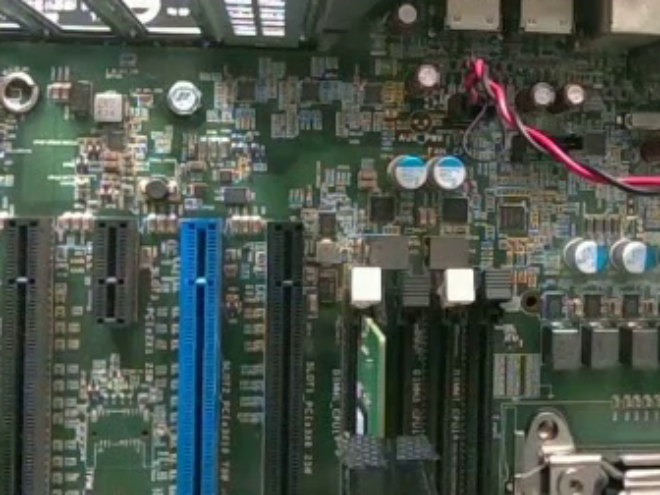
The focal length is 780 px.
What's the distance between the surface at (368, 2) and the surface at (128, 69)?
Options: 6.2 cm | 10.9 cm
6.2 cm
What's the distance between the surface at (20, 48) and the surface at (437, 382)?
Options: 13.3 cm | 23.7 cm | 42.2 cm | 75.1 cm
13.3 cm
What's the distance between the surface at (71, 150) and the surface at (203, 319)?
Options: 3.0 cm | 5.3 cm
5.3 cm
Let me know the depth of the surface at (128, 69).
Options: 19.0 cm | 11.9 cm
19.0 cm
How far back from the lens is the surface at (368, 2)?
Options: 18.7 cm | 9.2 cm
18.7 cm
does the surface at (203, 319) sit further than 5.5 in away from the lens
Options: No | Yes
Yes
